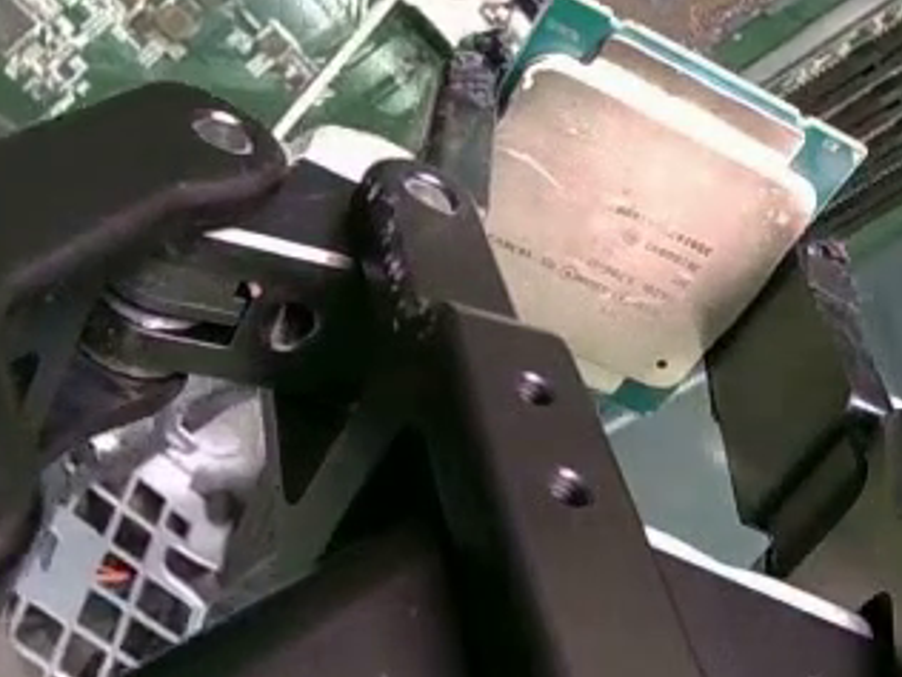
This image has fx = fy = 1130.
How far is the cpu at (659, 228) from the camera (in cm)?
15.5
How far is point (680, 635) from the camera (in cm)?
7.2
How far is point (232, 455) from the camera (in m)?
0.331
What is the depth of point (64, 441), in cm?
9.8
